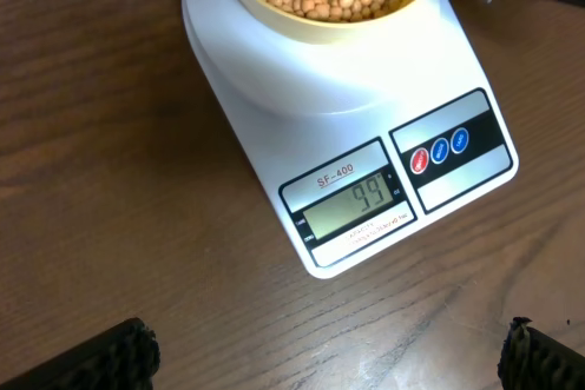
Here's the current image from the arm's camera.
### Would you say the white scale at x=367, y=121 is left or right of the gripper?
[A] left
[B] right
[B]

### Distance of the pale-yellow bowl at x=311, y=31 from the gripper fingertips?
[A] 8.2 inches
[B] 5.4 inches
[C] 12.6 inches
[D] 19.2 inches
[B]

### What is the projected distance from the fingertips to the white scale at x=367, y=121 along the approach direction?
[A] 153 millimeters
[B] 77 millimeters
[A]

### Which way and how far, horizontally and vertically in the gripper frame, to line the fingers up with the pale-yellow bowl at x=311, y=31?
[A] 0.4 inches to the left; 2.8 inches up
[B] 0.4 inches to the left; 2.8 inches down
[A]

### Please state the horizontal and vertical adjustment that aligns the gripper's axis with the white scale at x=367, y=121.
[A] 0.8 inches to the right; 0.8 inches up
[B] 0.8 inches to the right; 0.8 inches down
[A]

